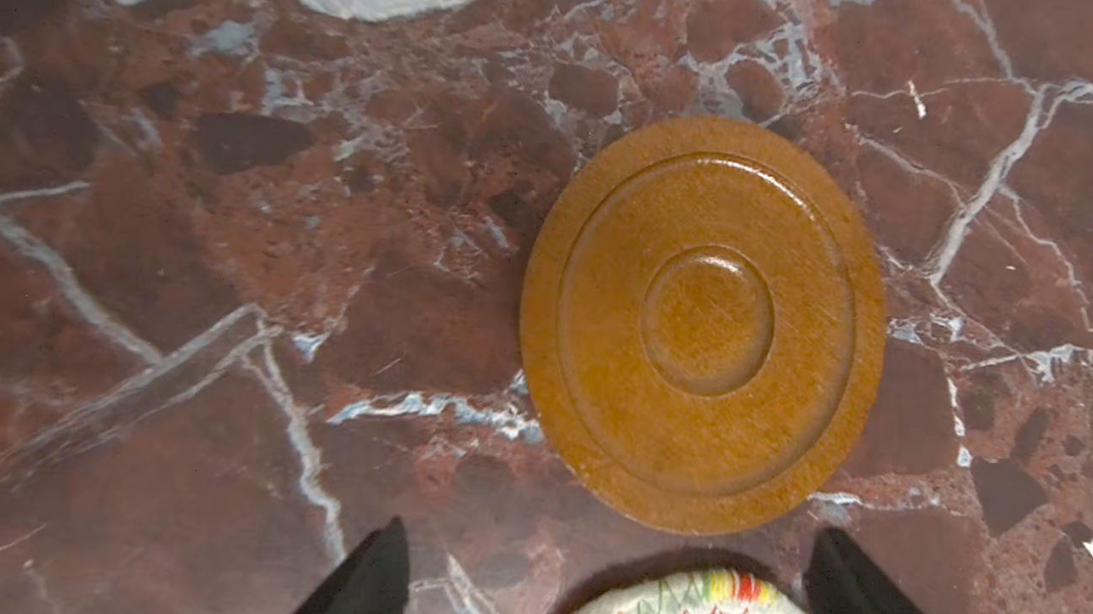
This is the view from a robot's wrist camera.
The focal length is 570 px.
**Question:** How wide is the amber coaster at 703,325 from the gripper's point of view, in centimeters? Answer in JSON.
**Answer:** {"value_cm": 10.7}

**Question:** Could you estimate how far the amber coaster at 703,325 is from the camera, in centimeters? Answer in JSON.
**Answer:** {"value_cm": 16.5}

